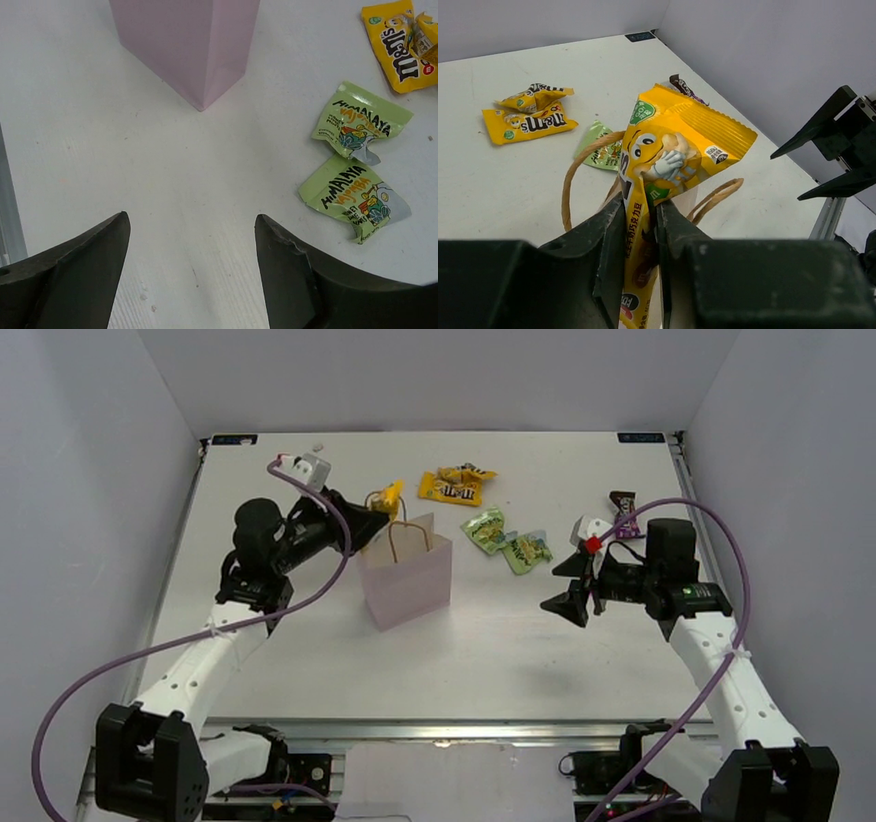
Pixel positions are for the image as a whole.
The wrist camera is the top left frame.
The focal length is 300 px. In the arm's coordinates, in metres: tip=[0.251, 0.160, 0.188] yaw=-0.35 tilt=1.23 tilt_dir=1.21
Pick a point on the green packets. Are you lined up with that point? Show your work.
Green packets: pixel (351, 154)
Where the gripper would land, going straight down: (189, 259)
Offset right in the picture ≈ 0.178 m
Offset up in the picture ≈ 0.115 m
Picture right, in the arm's axes = (cos(yaw), sin(yaw)) = (cos(-0.35), sin(-0.35)) = (0.939, -0.343)
Picture up, in the arm's axes = (-sin(yaw), cos(yaw)) = (0.343, 0.939)
Move = offset right · picture right + offset up · picture up = 0.178 · (0.939, -0.343) + 0.115 · (0.343, 0.939) = (0.207, 0.047) m
Target = tip + move = (0.251, 0.160) + (0.207, 0.047) = (0.458, 0.207) m
Distance to move = √(0.207² + 0.047²) = 0.212 m
Lined up (within 0.02 m)? 0.212 ≥ 0.02, so no
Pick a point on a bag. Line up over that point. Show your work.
Bag: pixel (188, 42)
Where the gripper would land, going straight down: (189, 259)
Offset right in the picture ≈ -0.007 m
Offset up in the picture ≈ 0.189 m
Picture right, in the arm's axes = (cos(yaw), sin(yaw)) = (cos(-0.35), sin(-0.35)) = (0.939, -0.343)
Picture up, in the arm's axes = (-sin(yaw), cos(yaw)) = (0.343, 0.939)
Move = offset right · picture right + offset up · picture up = -0.007 · (0.939, -0.343) + 0.189 · (0.343, 0.939) = (0.058, 0.180) m
Target = tip + move = (0.251, 0.160) + (0.058, 0.180) = (0.309, 0.340) m
Distance to move = √(0.058² + 0.180²) = 0.189 m
Lined up before moving (within 0.02 m)? 0.189 ≥ 0.02, so no
